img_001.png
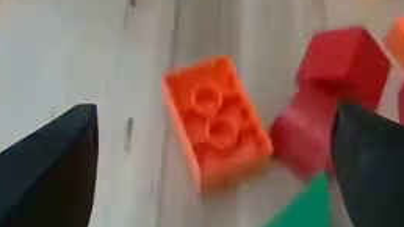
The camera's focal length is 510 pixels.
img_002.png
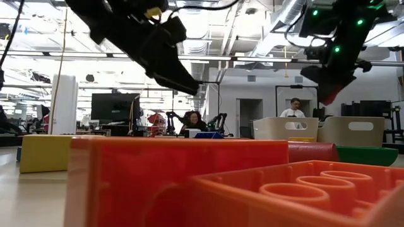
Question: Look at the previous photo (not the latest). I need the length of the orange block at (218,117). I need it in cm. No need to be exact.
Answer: 5 centimetres

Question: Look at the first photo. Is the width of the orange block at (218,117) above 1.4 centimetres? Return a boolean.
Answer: True

